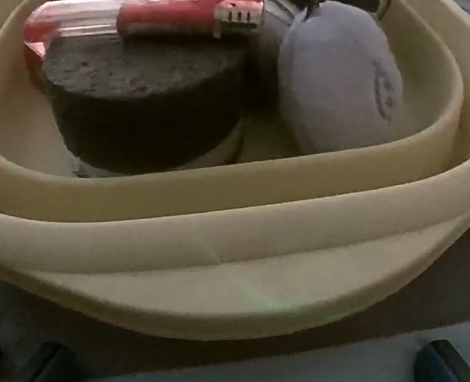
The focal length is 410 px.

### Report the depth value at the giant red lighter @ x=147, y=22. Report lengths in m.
about 0.124 m

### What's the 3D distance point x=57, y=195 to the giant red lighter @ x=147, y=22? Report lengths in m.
about 0.061 m

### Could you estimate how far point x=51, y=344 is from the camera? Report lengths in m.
about 0.102 m

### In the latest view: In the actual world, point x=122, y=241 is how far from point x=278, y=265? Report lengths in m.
about 0.033 m

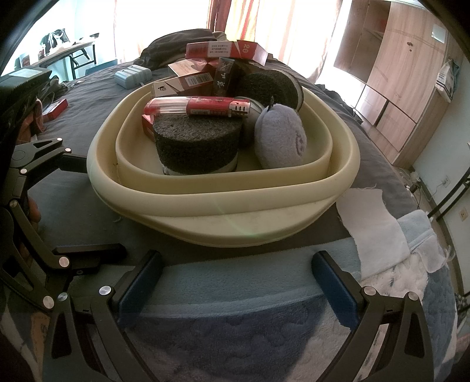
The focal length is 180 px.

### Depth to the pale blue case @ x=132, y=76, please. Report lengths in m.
about 0.277 m

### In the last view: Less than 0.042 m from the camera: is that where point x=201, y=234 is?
no

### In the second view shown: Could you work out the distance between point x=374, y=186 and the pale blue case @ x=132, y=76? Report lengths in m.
about 0.470 m

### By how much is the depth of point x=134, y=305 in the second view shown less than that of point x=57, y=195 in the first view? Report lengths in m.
0.038 m

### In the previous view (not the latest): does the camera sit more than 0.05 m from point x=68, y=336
yes

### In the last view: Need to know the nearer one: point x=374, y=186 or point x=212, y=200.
point x=212, y=200

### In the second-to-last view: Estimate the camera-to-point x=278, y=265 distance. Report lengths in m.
about 0.086 m

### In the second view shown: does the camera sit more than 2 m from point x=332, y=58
no

